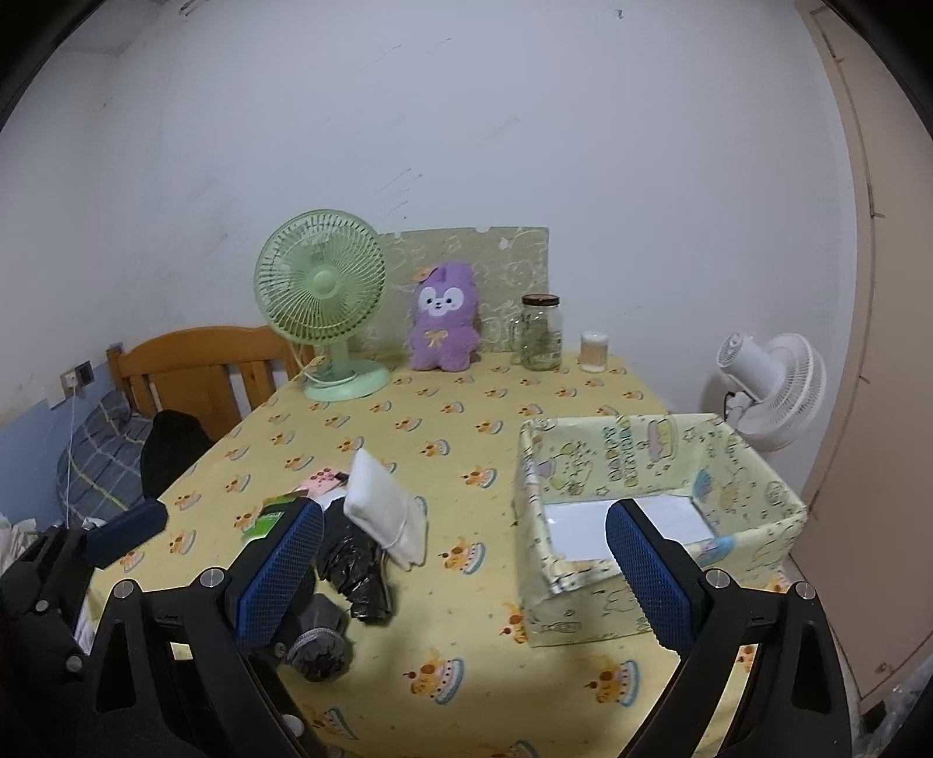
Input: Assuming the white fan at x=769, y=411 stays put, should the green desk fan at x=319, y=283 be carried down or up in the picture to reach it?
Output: Down.
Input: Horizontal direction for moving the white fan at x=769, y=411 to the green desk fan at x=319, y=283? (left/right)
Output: Left.
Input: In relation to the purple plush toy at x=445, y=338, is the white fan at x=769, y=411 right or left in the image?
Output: Right.
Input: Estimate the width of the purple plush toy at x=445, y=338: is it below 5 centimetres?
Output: No.
